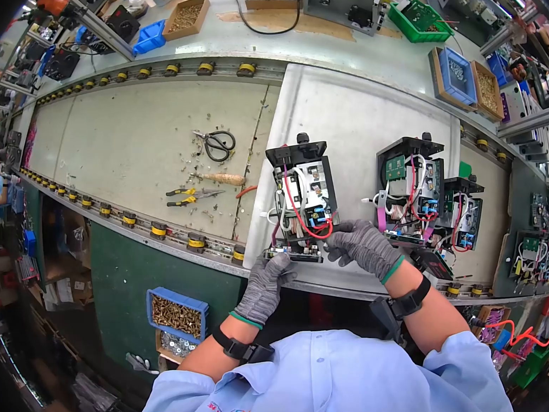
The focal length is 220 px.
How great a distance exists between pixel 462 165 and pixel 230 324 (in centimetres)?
86.5

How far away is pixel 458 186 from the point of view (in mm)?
370

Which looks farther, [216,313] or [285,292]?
[285,292]

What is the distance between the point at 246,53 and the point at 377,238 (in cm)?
62.4

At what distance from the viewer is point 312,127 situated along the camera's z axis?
541 mm

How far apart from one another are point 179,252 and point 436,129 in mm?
854

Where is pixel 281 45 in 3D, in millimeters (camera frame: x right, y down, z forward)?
(14, -492, 537)

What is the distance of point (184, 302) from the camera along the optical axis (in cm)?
54.4

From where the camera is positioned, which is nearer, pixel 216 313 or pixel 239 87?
pixel 216 313

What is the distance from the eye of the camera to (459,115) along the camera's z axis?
18.58 inches

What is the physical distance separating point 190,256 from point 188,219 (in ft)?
0.44

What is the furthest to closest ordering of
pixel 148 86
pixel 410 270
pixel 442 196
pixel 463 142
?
pixel 148 86, pixel 463 142, pixel 442 196, pixel 410 270

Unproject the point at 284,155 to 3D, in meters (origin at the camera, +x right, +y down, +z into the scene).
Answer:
(0.017, -0.092, 0.389)

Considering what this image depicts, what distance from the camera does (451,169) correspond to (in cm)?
49.5

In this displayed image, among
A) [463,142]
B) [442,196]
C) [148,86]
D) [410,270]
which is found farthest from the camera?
[148,86]

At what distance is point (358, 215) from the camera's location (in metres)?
0.52

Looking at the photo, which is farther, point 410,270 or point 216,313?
point 216,313

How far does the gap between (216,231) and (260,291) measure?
325 millimetres

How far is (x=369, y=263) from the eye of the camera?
32.8 centimetres

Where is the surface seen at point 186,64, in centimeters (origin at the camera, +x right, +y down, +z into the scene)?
(-32.2, -50.3, 61.0)

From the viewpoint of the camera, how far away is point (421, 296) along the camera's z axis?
26.5cm

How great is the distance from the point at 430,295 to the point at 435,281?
357 millimetres

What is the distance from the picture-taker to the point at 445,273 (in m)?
0.37
